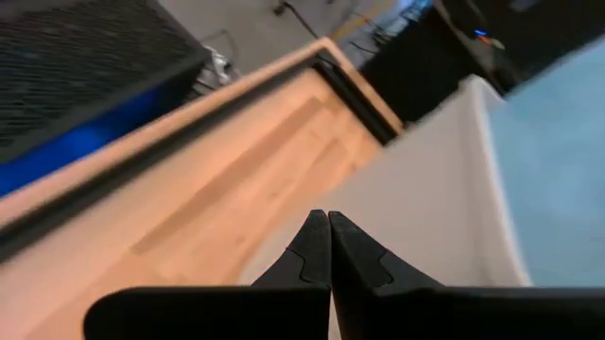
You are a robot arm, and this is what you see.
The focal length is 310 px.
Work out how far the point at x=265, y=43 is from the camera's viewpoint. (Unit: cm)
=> Around 206.8cm.
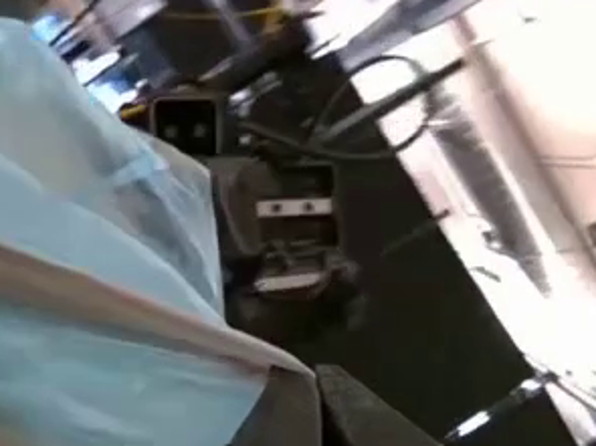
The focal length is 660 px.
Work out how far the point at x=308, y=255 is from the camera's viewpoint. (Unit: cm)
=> Around 43.0cm.
